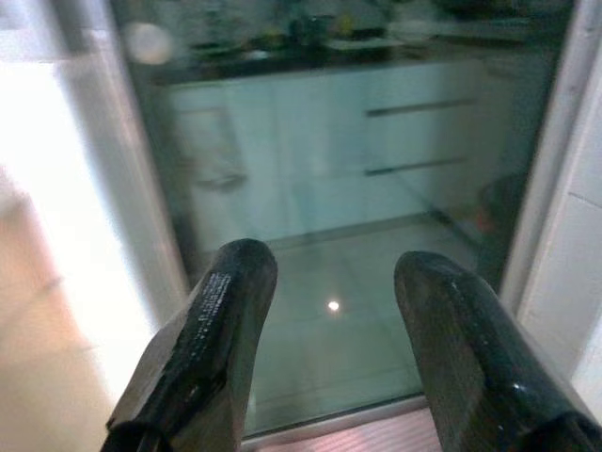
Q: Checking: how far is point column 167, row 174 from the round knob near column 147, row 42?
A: Measured point to point, point column 167, row 174 and the round knob near column 147, row 42 are 16.6 cm apart.
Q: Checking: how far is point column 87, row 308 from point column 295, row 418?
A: Measured point to point, point column 87, row 308 and point column 295, row 418 are 67.3 cm apart.
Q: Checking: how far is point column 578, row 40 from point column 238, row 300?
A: Measured point to point, point column 578, row 40 and point column 238, row 300 are 70.0 cm apart.
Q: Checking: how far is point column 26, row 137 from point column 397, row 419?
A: Measured point to point, point column 26, row 137 and point column 397, row 419 are 91.6 cm apart.
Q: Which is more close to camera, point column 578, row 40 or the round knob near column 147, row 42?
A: Between point column 578, row 40 and the round knob near column 147, row 42, the one closer to the camera is the round knob near column 147, row 42.
